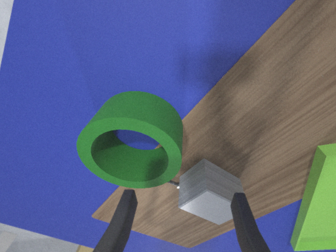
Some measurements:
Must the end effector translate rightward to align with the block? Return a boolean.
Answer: true
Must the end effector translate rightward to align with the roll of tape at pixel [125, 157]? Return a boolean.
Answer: false
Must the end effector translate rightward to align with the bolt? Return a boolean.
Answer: false
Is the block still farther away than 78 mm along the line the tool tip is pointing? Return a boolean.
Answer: false
